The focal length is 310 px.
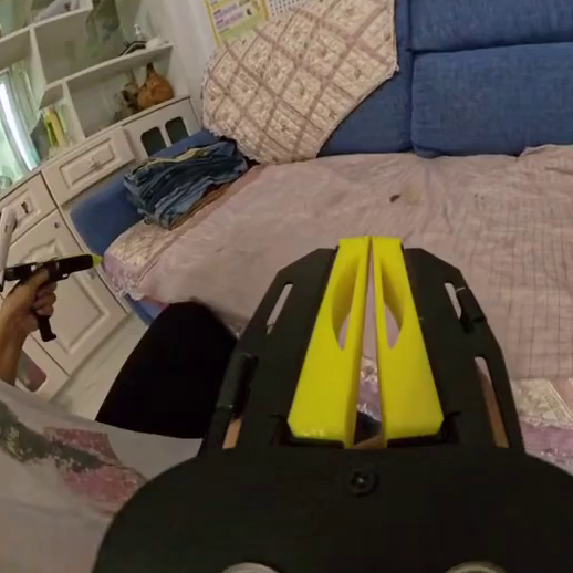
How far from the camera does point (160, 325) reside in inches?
29.46

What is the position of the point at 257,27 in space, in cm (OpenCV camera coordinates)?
(-25.0, -128.7, 127.8)

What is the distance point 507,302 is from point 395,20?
1.10 meters

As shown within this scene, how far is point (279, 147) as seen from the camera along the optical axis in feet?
4.55

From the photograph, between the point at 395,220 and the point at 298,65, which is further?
the point at 298,65

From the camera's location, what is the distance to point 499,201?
24.83 inches

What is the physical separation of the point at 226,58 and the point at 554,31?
158.4cm

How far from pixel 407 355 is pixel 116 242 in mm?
1723

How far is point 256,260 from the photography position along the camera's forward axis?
2.804 feet

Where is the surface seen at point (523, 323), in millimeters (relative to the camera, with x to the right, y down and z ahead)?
(362, 71, 390)

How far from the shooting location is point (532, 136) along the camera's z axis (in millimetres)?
655

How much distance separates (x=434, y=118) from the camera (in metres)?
0.88

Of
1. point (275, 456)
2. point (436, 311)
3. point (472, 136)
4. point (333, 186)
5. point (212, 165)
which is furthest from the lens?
point (212, 165)

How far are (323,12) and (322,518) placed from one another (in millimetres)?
1473

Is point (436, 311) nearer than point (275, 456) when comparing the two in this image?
No

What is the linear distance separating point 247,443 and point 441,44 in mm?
1231

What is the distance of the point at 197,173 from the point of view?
56.30 inches

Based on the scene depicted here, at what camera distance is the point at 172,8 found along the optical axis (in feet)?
5.62

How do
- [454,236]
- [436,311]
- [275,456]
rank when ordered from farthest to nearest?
[454,236] → [436,311] → [275,456]

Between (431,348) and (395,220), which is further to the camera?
(395,220)

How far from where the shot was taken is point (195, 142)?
177.7 centimetres

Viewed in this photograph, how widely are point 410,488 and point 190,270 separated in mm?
986

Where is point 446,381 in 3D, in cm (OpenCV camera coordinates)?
(3.5, 2.3, 6.4)
